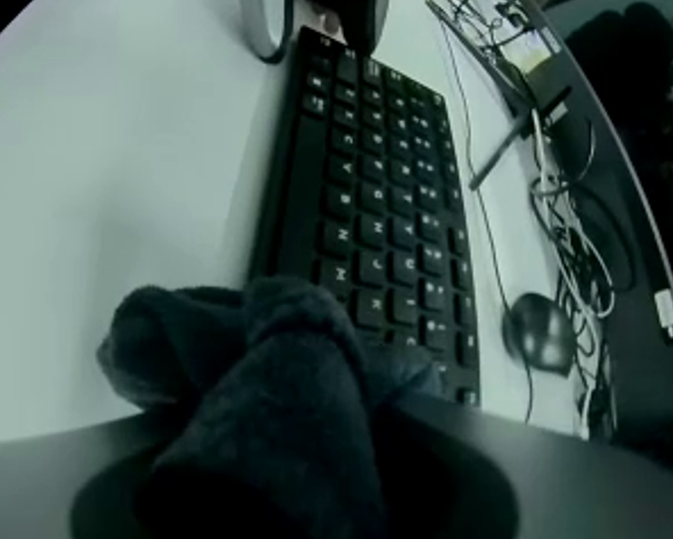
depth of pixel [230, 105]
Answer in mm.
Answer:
161mm.
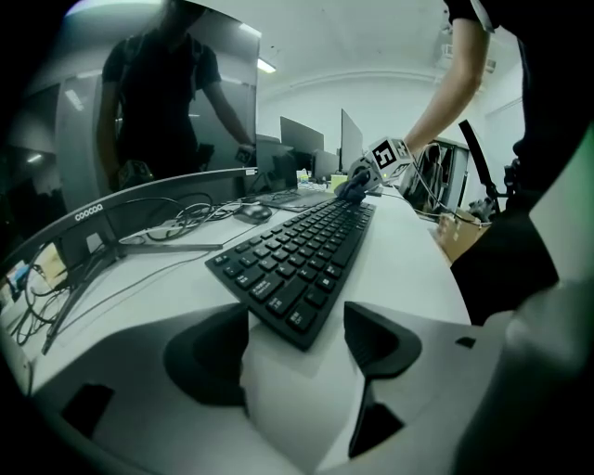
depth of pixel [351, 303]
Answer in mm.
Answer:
84mm.
